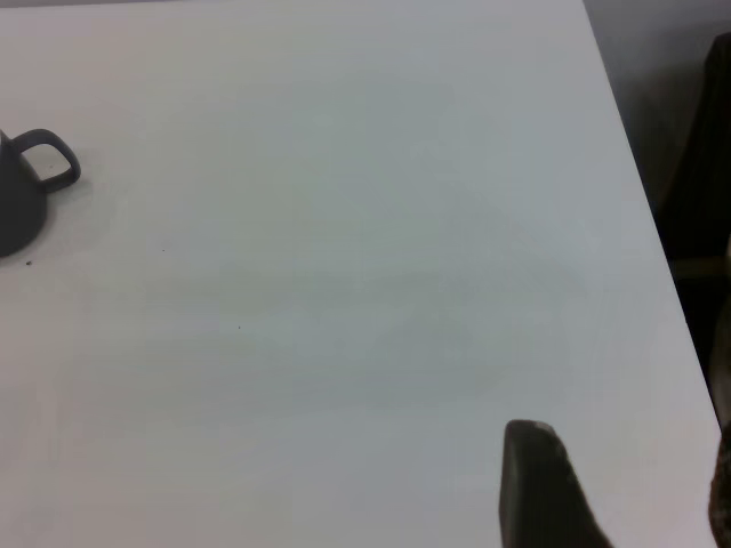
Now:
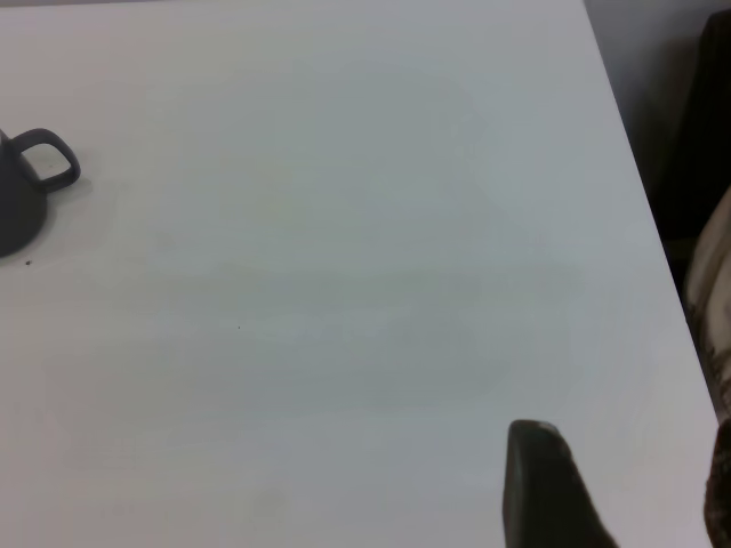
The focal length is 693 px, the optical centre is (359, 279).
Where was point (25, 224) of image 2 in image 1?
[26, 224]
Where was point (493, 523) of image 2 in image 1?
[491, 524]
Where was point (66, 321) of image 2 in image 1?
[66, 321]
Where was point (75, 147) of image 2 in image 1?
[76, 148]
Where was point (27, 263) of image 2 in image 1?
[28, 263]
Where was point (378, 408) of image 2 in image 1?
[376, 409]
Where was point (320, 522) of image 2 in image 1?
[318, 522]
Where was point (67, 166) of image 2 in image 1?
[68, 166]
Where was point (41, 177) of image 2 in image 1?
[41, 177]
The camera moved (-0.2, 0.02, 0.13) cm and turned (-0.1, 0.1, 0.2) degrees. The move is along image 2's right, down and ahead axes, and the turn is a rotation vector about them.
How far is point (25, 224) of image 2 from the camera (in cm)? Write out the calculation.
In image 1: (26, 224)
Lens distortion: small
Corrected for the turn = (26, 224) rotated by (0.1, -0.1, -0.2) degrees = (24, 224)
Parallax in x = 24 − 25 = -1 px, too small to triangulate
Estimated depth ≈ 55.6 cm
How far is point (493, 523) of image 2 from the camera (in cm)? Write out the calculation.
In image 1: (491, 524)
Lens distortion: small
Corrected for the turn = (491, 524) rotated by (0.1, -0.1, -0.2) degrees = (491, 522)
Parallax in x = 491 − 493 = -2 px, too small to triangulate
Estimated depth ≈ 44.9 cm
